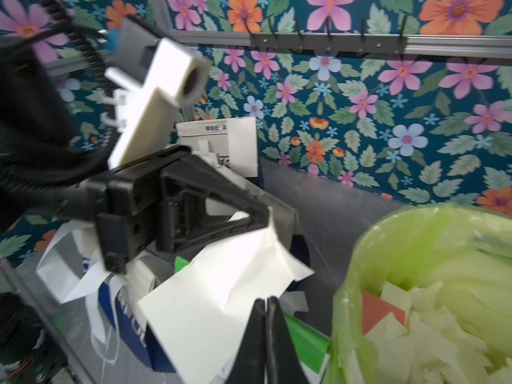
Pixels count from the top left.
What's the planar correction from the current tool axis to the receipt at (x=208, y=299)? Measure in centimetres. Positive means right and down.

[-3.7, 4.7]

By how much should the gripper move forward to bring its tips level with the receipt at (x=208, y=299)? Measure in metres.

0.041

